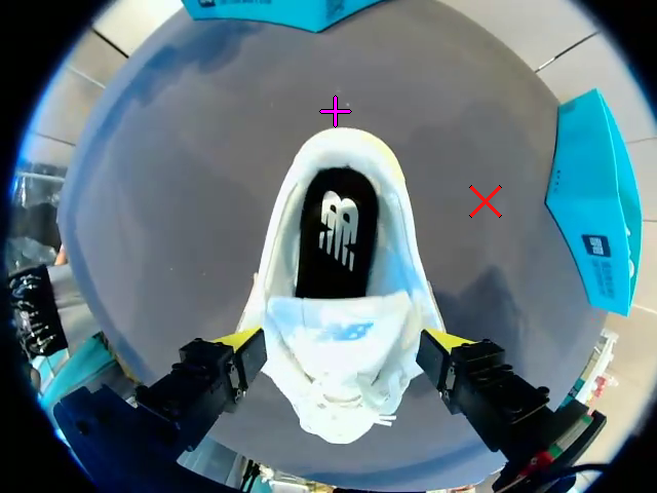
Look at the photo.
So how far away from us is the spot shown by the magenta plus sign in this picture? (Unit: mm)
193 mm.
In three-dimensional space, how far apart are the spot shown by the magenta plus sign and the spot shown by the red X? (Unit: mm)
195 mm.
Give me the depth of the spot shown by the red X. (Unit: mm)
207 mm.
